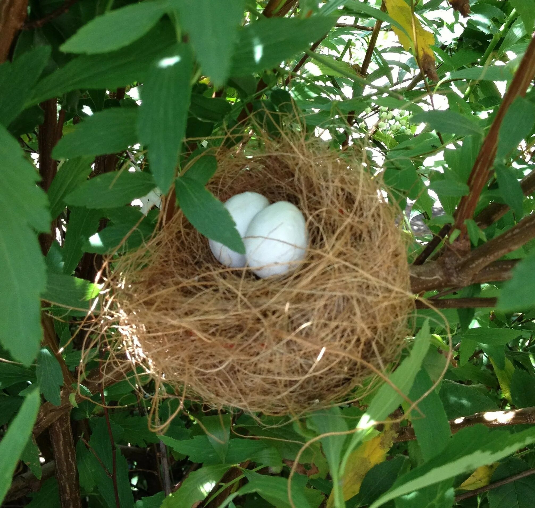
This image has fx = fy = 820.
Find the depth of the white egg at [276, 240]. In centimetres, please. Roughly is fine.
Somewhere near 31 centimeters.

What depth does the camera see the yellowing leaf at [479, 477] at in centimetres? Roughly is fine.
About 38 centimeters from the camera.

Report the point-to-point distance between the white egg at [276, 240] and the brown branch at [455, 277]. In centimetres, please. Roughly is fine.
I get 7 centimeters.

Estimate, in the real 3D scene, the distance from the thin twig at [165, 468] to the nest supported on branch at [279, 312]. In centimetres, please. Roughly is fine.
I'd say 15 centimeters.

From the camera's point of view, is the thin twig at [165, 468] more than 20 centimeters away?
Yes

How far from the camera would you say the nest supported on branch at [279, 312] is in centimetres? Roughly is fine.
It's roughly 29 centimeters from the lens.

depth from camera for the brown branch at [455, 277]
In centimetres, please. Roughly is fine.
That's 30 centimeters.

